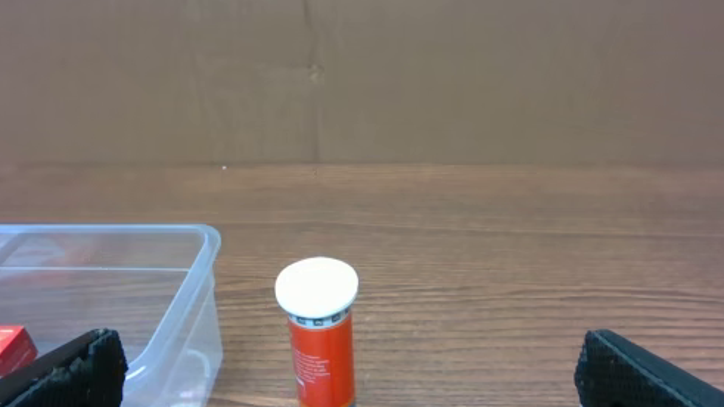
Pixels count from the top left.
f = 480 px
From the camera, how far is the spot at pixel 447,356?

Roughly 343 millimetres

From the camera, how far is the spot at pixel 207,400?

Roughly 307 millimetres

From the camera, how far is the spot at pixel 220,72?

Roughly 589 millimetres

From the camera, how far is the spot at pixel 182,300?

Roughly 247 millimetres

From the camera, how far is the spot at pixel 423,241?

Roughly 471 millimetres

